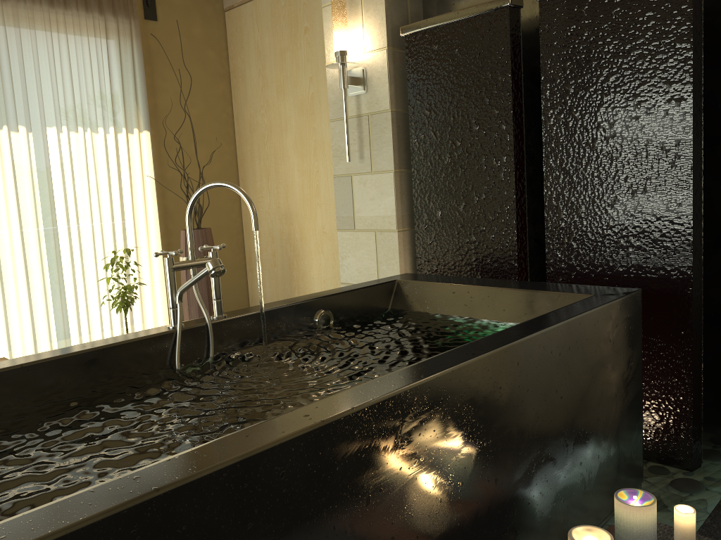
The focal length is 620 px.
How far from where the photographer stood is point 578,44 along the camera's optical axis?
2486 mm

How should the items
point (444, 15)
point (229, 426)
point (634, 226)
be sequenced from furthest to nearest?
point (444, 15)
point (634, 226)
point (229, 426)

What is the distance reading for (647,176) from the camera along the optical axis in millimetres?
2364

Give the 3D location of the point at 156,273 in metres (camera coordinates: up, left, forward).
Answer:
(-0.09, 1.39, 4.26)

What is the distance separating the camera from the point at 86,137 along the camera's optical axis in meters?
3.88

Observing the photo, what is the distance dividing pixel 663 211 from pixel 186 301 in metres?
2.58

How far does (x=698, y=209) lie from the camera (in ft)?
7.53

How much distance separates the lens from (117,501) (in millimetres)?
862

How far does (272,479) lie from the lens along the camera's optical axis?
103 cm

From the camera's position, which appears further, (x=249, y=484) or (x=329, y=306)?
(x=329, y=306)

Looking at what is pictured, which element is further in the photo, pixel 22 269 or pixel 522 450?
pixel 22 269

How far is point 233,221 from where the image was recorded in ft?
15.5

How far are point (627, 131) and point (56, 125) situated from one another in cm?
318

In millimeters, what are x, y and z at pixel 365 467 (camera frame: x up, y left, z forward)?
(-397, -10, 1196)

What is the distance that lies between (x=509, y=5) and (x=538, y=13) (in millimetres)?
294

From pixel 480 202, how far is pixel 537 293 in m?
0.76

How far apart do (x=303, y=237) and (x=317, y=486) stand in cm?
325

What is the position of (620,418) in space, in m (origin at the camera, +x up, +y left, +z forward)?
(-0.52, -0.86, 2.07)

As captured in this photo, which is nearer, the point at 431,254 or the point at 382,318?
the point at 382,318

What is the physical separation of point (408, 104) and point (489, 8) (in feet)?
2.28

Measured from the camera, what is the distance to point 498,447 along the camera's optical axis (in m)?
1.53

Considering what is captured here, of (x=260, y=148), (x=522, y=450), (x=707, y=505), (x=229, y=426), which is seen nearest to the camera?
(x=229, y=426)

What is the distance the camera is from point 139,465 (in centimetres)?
126
